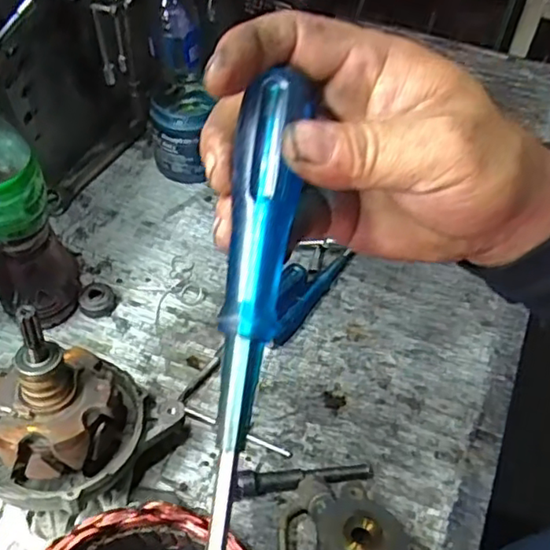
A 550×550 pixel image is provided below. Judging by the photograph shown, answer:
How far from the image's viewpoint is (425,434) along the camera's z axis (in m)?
0.59

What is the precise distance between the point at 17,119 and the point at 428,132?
56.7cm

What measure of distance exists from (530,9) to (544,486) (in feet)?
3.46

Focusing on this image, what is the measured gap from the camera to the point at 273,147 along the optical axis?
0.740 feet

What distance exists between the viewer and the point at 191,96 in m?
0.78

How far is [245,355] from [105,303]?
473mm

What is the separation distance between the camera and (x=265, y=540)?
51.8 centimetres

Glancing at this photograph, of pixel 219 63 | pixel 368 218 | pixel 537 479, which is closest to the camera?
pixel 219 63

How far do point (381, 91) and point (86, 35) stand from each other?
1.814 ft

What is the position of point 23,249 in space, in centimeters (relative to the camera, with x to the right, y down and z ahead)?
(-23.0, -2.3, 55.8)

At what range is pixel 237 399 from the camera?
0.21 metres

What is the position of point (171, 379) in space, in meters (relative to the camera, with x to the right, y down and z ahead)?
(-0.104, 0.105, 0.611)

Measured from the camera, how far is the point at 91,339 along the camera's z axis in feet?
2.07

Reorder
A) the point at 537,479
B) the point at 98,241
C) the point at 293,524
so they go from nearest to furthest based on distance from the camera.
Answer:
the point at 293,524, the point at 98,241, the point at 537,479

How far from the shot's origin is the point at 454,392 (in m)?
0.62

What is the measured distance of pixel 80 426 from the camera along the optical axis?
45.2cm

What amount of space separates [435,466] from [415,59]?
1.415ft

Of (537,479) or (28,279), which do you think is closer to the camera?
(28,279)

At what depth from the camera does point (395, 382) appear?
2.044 feet

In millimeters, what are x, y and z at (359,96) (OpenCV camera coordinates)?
(34, -71, 251)

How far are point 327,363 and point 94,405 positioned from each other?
256 mm

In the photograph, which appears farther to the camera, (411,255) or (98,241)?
(98,241)

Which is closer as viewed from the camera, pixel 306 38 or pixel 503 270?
pixel 306 38
